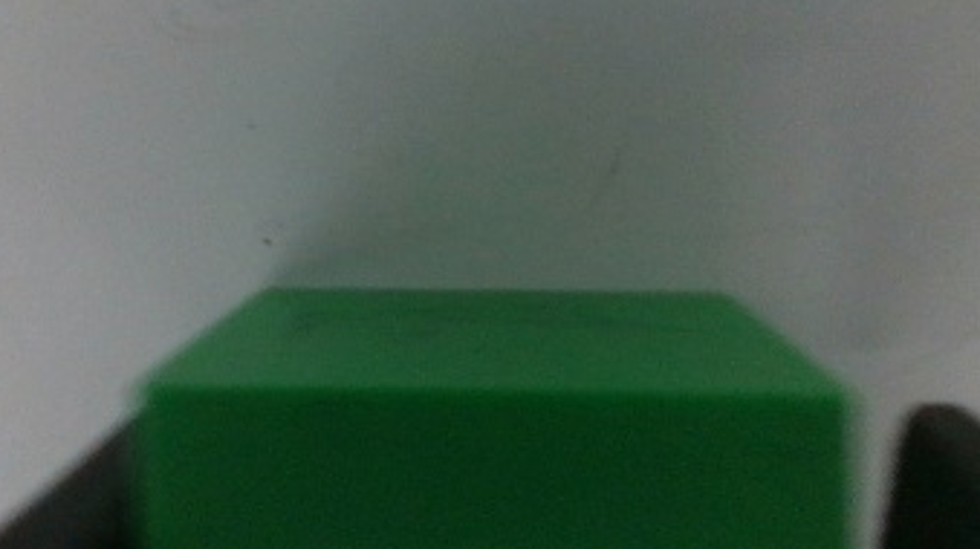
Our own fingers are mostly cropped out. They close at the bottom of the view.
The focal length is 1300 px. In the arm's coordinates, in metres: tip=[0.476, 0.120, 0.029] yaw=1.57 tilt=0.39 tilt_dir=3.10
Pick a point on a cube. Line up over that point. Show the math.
Cube: pixel (495, 483)
Where the gripper would land: (532, 523)
Offset right in the picture ≈ -0.004 m
Offset up in the picture ≈ 0.011 m
Picture right, in the arm's axes = (cos(yaw), sin(yaw)) = (cos(1.57), sin(1.57)) = (0.001, 1.000)
Picture up, in the arm's axes = (-sin(yaw), cos(yaw)) = (-1.000, 0.001)
Move = offset right · picture right + offset up · picture up = -0.004 · (0.001, 1.000) + 0.011 · (-1.000, 0.001) = (-0.011, -0.004) m
Goal = tip + move = (0.476, 0.120) + (-0.011, -0.004) = (0.465, 0.116) m
Distance to move = √((-0.011)² + (-0.004)²) = 0.012 m
Already lined up (within 0.02 m)? 0.012 < 0.02, so yes
